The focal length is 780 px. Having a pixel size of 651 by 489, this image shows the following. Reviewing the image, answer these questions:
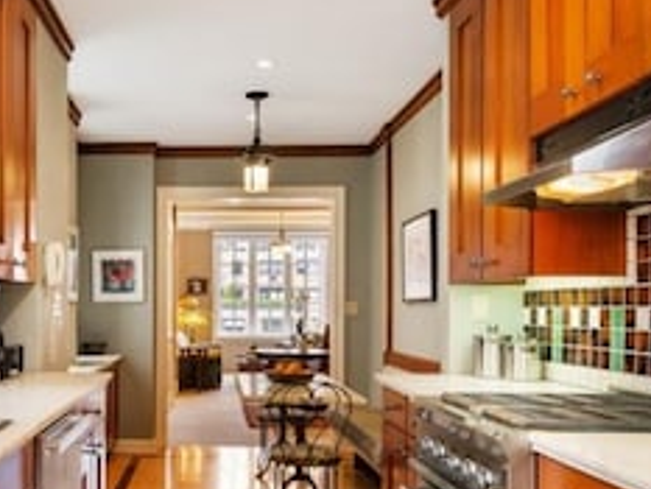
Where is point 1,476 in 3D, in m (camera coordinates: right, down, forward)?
(-0.72, 0.52, 1.61)

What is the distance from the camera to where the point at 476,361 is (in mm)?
3534

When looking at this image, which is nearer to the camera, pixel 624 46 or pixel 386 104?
pixel 624 46

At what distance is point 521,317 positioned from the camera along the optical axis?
3585 mm

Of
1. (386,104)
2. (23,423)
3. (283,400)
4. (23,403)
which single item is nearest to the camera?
(23,423)

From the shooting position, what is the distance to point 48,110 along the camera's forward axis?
3698mm

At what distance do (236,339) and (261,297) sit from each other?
0.89 metres

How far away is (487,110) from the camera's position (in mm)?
3116

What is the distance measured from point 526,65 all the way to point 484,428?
1275mm

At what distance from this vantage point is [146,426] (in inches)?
238

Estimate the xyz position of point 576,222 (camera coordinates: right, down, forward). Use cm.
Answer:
(80, -6, 283)

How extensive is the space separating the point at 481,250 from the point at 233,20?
5.31ft

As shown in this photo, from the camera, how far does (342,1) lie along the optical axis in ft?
11.9

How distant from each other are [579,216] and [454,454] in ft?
3.21

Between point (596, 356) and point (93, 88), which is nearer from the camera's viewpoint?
point (596, 356)

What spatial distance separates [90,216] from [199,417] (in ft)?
10.9

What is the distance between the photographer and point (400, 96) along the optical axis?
17.2 feet

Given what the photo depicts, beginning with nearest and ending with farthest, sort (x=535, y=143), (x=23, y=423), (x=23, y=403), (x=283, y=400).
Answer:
(x=23, y=423)
(x=23, y=403)
(x=535, y=143)
(x=283, y=400)

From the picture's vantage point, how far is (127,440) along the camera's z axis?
597 centimetres

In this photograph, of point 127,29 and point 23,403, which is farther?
point 127,29

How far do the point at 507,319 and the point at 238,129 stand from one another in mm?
3047

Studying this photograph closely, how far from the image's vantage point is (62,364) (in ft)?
13.3

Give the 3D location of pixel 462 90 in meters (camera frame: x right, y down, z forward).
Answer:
(0.52, -0.61, 3.42)
